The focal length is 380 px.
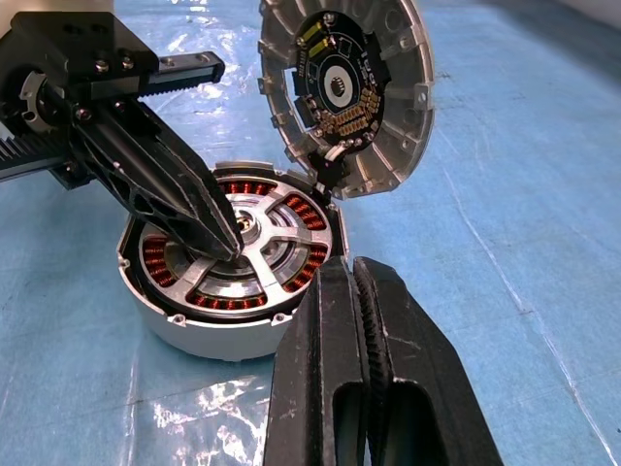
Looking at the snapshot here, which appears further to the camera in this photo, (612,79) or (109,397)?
(612,79)

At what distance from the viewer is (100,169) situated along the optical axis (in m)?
0.141

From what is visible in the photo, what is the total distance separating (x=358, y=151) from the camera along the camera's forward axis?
15.8cm

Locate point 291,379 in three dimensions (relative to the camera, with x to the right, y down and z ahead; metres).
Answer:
(-0.002, 0.024, 0.062)

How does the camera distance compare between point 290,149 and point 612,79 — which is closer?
point 290,149

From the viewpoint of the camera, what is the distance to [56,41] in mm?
122

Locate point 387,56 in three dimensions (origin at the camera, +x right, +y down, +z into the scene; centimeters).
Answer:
(2.8, -6.0, 12.8)

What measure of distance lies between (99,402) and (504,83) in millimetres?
402

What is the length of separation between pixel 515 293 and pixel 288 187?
0.420 ft

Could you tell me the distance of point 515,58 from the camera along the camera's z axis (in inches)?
15.78

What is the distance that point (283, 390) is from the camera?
0.060 metres

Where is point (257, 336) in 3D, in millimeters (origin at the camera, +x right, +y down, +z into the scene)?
(-17, 38, 140)

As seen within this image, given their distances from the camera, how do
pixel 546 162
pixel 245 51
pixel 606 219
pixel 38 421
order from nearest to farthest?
pixel 38 421 < pixel 606 219 < pixel 546 162 < pixel 245 51

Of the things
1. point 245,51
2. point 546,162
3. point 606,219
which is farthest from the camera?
point 245,51

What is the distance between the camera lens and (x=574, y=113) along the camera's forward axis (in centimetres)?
33.0

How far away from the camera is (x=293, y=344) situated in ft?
0.226

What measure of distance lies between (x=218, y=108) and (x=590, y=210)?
0.877 feet

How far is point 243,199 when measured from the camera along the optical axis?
0.177 m

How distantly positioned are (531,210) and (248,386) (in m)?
0.202

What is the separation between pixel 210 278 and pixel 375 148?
0.082 metres

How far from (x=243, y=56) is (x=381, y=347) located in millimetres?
349

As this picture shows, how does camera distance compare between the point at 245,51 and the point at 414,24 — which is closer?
the point at 414,24

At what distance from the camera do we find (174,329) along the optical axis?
0.449ft
